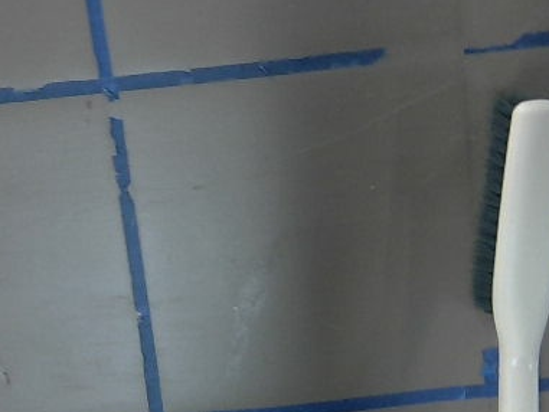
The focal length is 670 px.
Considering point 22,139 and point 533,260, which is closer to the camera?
point 533,260

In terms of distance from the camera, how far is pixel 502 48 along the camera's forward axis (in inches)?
17.38

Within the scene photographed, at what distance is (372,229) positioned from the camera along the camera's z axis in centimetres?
45.9

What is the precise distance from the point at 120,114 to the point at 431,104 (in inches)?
8.21

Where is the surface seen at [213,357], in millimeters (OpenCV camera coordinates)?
(-43, 108, 472)

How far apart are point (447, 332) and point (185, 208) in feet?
0.67

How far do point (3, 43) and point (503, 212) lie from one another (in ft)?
1.12

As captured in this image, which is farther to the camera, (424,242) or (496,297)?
(424,242)

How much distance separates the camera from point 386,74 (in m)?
0.45

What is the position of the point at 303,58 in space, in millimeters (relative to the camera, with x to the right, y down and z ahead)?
(19, -98, 445)

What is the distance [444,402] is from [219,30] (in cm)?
30.3

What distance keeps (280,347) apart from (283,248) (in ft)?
0.23

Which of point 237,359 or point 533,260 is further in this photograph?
point 237,359

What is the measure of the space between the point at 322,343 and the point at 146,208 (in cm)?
15.5

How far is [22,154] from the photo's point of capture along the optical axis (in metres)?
0.46

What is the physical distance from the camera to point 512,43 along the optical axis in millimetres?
441

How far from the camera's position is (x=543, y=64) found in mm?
442

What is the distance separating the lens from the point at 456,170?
0.45 m

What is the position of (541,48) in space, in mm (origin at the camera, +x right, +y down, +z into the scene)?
(177, -105, 441)

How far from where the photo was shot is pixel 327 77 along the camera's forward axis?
44.6cm

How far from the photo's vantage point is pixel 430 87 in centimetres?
44.6
